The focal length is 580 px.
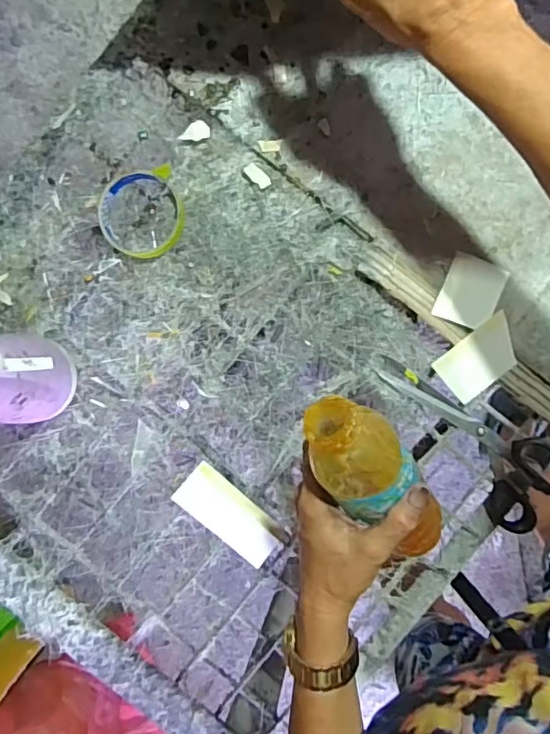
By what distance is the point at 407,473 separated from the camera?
39.2 cm

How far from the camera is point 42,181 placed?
58.6cm

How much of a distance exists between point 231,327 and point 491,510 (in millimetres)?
323

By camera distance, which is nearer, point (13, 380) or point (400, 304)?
point (13, 380)

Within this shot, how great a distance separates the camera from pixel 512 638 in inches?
26.06

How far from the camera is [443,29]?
0.36 meters

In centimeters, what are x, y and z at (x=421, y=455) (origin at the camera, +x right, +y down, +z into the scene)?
(15.0, 9.1, 59.7)

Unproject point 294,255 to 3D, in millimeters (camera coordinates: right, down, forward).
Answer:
(20, -113, 592)

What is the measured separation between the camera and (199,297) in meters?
0.59

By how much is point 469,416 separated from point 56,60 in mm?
1259

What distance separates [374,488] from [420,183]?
338 millimetres

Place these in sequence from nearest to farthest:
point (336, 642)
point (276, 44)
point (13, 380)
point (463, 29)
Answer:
1. point (463, 29)
2. point (336, 642)
3. point (13, 380)
4. point (276, 44)

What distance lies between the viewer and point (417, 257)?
578 mm

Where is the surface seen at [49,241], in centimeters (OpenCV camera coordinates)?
(-22.8, -12.7, 58.9)

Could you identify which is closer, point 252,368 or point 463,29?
point 463,29

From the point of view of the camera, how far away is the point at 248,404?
1.970 ft

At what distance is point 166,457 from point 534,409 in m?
0.37

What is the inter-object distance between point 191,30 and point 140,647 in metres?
0.61

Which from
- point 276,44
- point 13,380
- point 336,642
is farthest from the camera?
point 276,44

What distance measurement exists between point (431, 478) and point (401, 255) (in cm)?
22.9

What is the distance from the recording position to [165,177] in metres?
0.58

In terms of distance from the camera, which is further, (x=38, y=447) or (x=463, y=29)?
(x=38, y=447)

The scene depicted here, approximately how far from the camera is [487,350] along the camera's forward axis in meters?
0.58
